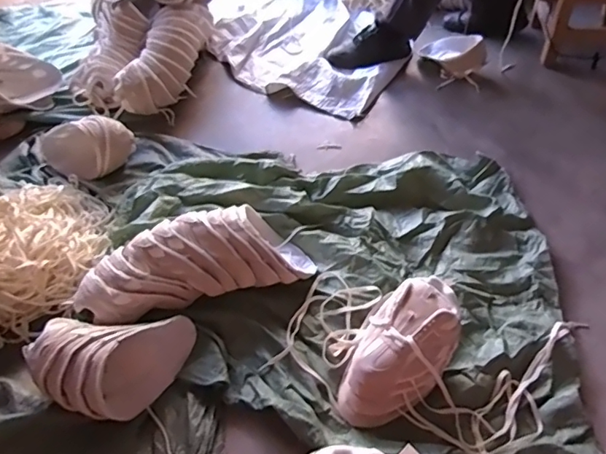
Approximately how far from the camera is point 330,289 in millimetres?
1069

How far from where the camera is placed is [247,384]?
96.9 cm

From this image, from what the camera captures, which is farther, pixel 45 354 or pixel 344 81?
pixel 344 81

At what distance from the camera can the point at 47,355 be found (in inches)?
34.78

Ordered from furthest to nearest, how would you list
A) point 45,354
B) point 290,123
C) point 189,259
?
point 290,123 → point 189,259 → point 45,354

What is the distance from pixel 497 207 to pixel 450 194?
0.368 ft

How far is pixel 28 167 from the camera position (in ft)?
4.386

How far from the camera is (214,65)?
63.11 inches

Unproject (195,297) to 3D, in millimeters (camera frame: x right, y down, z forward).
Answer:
(-224, 144, 1056)

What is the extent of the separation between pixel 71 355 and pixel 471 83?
1.304m

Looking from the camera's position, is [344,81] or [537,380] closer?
[537,380]

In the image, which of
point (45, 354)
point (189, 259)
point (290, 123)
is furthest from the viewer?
point (290, 123)

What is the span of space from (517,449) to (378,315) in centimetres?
32.1

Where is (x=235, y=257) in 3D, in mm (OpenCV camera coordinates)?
(-137, 60, 1032)

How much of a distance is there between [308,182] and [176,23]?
26.03 inches

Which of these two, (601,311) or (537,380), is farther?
(601,311)

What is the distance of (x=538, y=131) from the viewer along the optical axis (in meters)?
1.360

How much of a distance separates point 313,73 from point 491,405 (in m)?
1.048

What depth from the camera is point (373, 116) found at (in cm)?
145.5

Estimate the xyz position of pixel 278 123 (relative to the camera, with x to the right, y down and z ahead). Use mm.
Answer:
(-70, -311, 1452)

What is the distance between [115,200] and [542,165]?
1.113 metres

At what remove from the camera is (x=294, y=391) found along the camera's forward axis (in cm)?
93.8

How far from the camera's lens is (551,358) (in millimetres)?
966
